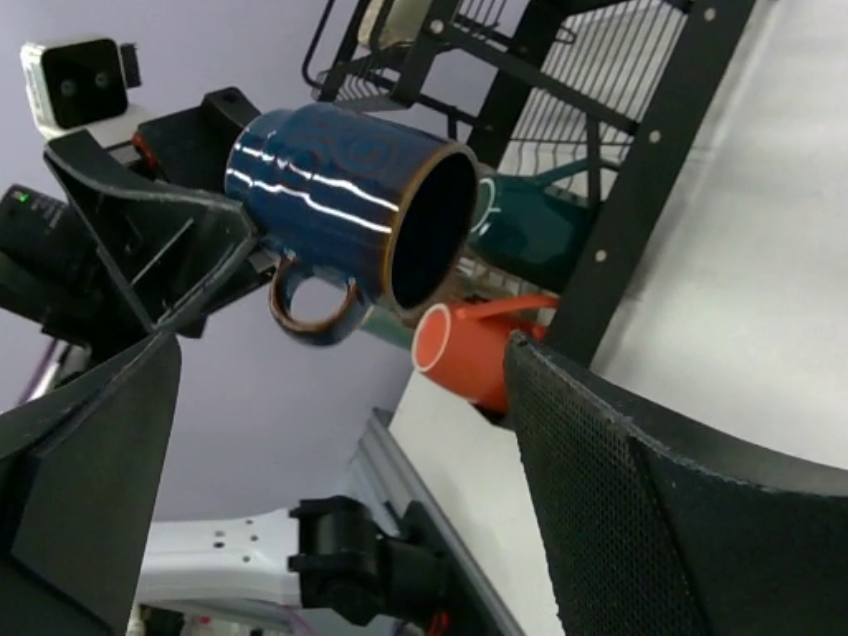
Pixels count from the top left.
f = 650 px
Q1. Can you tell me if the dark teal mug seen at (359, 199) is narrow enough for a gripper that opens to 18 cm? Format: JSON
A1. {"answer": true}

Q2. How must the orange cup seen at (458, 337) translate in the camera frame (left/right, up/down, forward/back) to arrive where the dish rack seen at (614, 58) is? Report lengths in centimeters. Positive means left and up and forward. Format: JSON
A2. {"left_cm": -17.8, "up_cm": 25.4, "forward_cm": 14.1}

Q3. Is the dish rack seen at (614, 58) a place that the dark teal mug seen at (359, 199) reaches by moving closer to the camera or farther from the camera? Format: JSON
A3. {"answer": "farther"}

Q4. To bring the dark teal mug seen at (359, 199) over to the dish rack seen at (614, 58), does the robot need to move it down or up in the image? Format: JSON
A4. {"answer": "up"}

